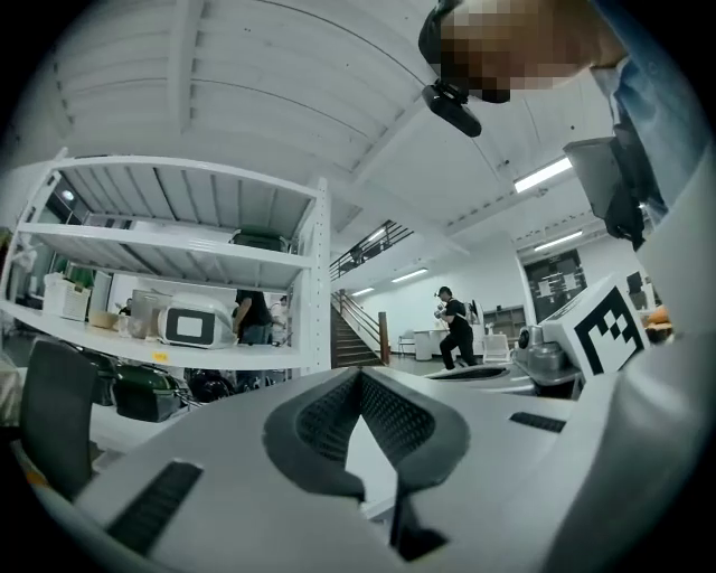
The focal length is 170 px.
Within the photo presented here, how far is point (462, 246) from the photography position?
3187 millimetres

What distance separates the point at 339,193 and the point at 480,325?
11.198 ft

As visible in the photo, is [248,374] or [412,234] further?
[412,234]

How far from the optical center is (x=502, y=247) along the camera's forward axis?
2.80m

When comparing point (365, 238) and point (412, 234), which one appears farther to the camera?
point (365, 238)

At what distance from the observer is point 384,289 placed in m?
5.11

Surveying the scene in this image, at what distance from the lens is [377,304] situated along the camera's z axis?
5200 millimetres

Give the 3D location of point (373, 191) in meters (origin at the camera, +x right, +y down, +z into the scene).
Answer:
(0.184, -1.148, 1.876)

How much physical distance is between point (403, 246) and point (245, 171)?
10.646ft

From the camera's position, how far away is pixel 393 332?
15.169 feet

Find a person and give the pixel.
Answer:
(454, 326)

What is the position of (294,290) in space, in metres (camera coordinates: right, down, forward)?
(-0.385, 0.022, 0.996)

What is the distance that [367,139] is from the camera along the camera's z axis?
1333 millimetres

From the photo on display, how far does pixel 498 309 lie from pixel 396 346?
269.2cm

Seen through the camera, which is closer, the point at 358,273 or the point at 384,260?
the point at 384,260

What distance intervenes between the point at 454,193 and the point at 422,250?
1675mm

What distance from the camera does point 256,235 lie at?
0.79m

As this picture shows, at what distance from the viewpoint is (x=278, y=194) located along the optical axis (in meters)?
0.81
